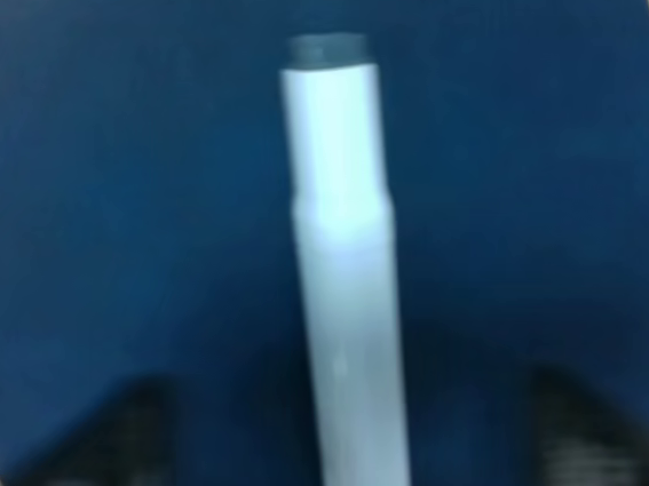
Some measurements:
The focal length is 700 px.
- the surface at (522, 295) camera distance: 16.0 centimetres.
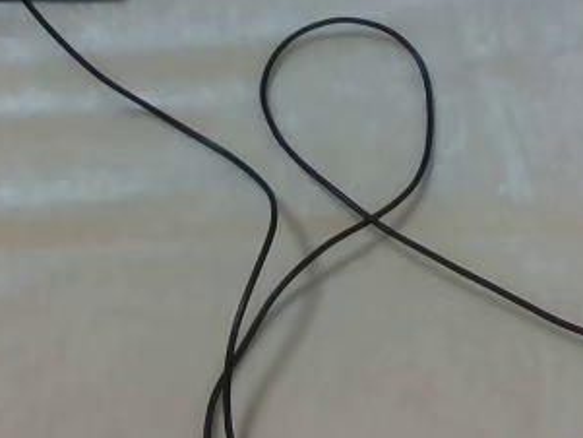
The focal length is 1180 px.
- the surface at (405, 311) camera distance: 41.4 centimetres.
